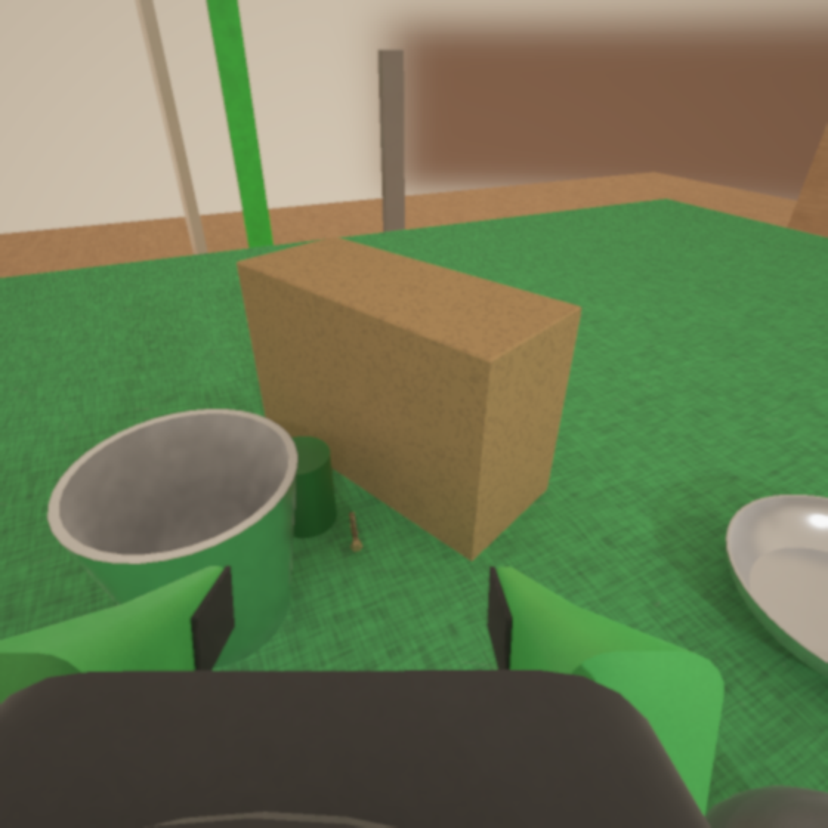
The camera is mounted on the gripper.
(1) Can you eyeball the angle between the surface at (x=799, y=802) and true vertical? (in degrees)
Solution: 41°.
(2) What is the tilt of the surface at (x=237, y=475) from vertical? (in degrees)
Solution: 10°.
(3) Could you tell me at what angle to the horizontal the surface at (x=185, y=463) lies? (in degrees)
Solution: 81°.
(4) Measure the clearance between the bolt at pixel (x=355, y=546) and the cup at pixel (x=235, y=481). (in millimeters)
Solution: 32 mm.
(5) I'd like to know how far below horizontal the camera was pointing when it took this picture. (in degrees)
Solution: 34°.
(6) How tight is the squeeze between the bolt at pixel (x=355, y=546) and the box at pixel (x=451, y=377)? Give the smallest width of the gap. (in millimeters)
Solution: 17 mm.
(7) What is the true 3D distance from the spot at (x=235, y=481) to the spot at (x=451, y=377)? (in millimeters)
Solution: 106 mm.
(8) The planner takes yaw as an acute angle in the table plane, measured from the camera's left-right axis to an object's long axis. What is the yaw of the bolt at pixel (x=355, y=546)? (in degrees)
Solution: 78°.
